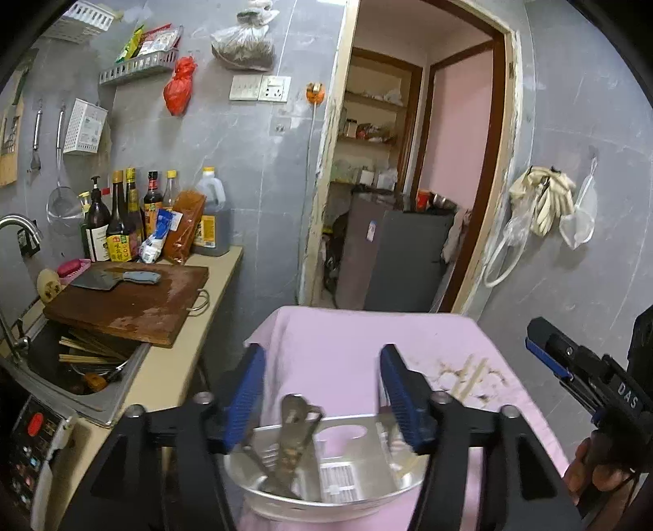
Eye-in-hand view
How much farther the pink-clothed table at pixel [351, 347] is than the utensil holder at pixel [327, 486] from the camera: 23 cm.
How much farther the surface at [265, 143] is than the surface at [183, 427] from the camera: 57 cm.
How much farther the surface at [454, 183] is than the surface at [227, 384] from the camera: 123 cm.
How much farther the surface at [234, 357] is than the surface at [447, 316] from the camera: 41 cm.
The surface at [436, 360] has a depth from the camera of 44 cm.
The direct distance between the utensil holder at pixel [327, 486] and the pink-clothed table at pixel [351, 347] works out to 26 cm.
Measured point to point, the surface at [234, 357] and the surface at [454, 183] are 154 cm apart.
